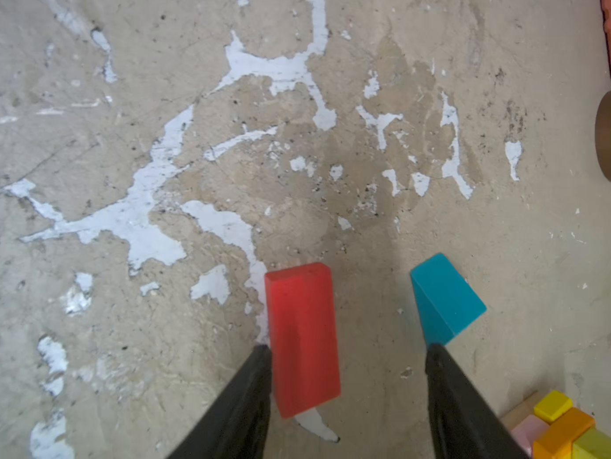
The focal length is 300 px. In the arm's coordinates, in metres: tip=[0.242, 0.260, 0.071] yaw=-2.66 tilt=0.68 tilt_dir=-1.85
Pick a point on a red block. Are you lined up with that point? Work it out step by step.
Red block: pixel (304, 342)
Going straight down, the gripper lands at: (295, 313)
Error right in the image ≈ 0.004 m
Error up in the image ≈ -0.013 m
Image right, in the arm's axes = (cos(yaw), sin(yaw)) = (cos(-2.66), sin(-2.66)) = (-0.886, -0.463)
Image up, in the arm's axes = (-sin(yaw), cos(yaw)) = (0.463, -0.886)
Move = error right × image right + error up × image up = 0.004 × (-0.886, -0.463) + (-0.013) × (0.463, -0.886) = (-0.010, 0.010) m
Goal = tip + move = (0.242, 0.260) + (-0.010, 0.010) = (0.232, 0.270) m
Distance to move = √((-0.010)² + 0.010²) = 0.014 m
Lined up (within 0.02 m)? 0.014 < 0.02, so yes
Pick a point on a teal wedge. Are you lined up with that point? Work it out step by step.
Teal wedge: pixel (445, 300)
Going straight down, the gripper lands at: (295, 313)
Error right in the image ≈ 0.092 m
Error up in the image ≈ -0.010 m, ignoring height (the point only appears above the landing spot because of the viewpoint)
Image right, in the arm's axes = (cos(yaw), sin(yaw)) = (cos(-2.66), sin(-2.66)) = (-0.886, -0.463)
Image up, in the arm's axes = (-sin(yaw), cos(yaw)) = (0.463, -0.886)
Move = error right × image right + error up × image up = 0.092 × (-0.886, -0.463) + (-0.010) × (0.463, -0.886) = (-0.086, -0.034) m
Goal = tip + move = (0.242, 0.260) + (-0.086, -0.034) = (0.156, 0.226) m
Distance to move = √((-0.086)² + (-0.034)²) = 0.092 m
Lined up (within 0.02 m)? 0.092 ≥ 0.02, so no
